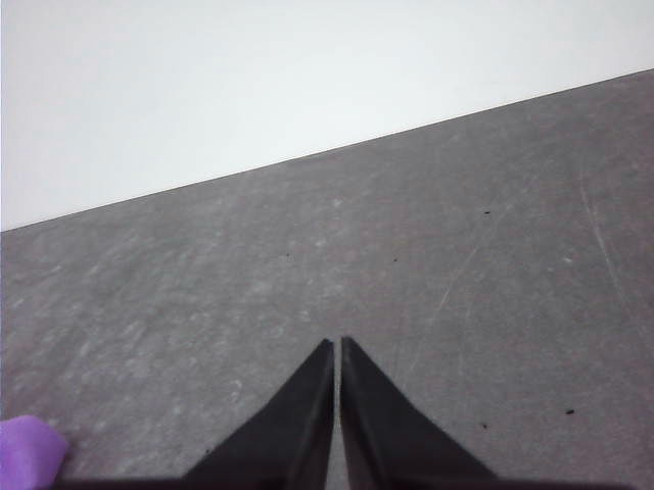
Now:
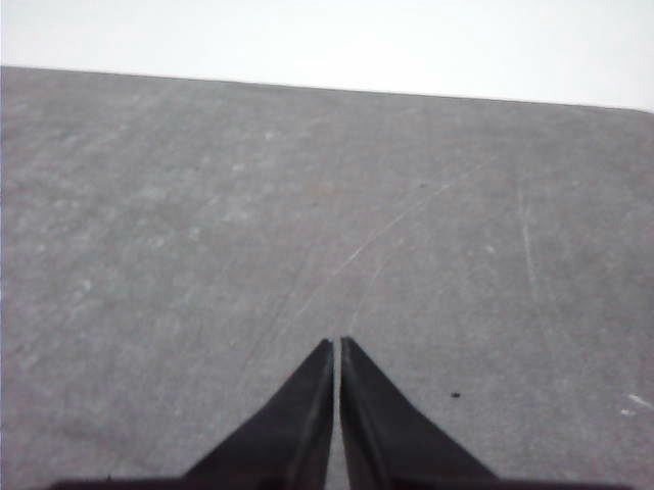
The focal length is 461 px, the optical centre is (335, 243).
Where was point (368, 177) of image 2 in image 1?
[434, 218]
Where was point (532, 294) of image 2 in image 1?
[619, 296]
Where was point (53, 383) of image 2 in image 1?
hidden
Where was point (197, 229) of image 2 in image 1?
[306, 310]
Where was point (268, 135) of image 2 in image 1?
[336, 203]
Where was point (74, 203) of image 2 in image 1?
[204, 314]
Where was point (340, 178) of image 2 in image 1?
[410, 226]
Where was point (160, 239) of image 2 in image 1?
[280, 328]
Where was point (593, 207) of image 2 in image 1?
out of view
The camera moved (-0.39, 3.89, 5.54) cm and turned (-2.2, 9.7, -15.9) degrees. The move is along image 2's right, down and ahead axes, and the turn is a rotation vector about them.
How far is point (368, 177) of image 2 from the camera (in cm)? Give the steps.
Match in image 1: (434, 218)
Lens distortion: small
With the camera's turn undone = (434, 218) rotated by (2.2, -9.7, 15.9) degrees = (361, 218)
Disparity in y = 218 − 177 = 41 px
Pixels from centre = 218 − 243 = -25 px
Depth = (focal length × move down − pixels from centre × move ahead) / disparity = (461 × 3.89 − (-25) × 5.54) / 41 = (1793.29 − (-138.5)) / 41 = 1931.79 / 41 = 47.1 cm
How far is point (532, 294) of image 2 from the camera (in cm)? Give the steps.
Match in image 1: (619, 296)
Lens distortion: small
With the camera's turn undone = (619, 296) rotated by (2.2, -9.7, 15.9) degrees = (500, 334)
Disparity in y = 334 − 294 = 40 px
Pixels from centre = 334 − 243 = 91 px
Depth = (focal length × move down − pixels from centre × move ahead) / disparity = (461 × 3.89 − 91 × 5.54) / 40 = (1793.29 − 504.14) / 40 = 1289.15 / 40 = 32.2 cm
